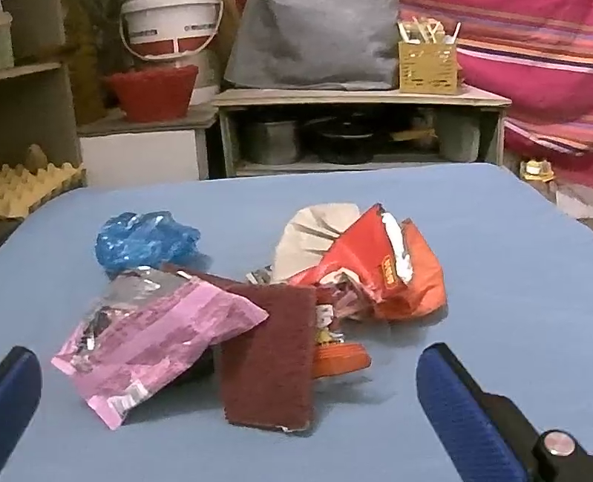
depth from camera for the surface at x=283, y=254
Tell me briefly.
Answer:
Its depth is about 0.38 meters.
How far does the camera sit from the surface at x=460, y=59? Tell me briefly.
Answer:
Around 1.39 meters.
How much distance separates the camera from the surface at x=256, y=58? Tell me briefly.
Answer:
Roughly 1.24 meters.
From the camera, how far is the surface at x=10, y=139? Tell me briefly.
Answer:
Depth: 0.99 meters.
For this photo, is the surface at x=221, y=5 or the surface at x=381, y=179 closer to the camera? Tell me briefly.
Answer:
The surface at x=381, y=179 sits closer.
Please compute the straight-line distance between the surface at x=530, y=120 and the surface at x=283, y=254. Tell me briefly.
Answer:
Around 1.46 meters, point to point.
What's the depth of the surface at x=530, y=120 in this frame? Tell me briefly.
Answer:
Roughly 1.47 meters.
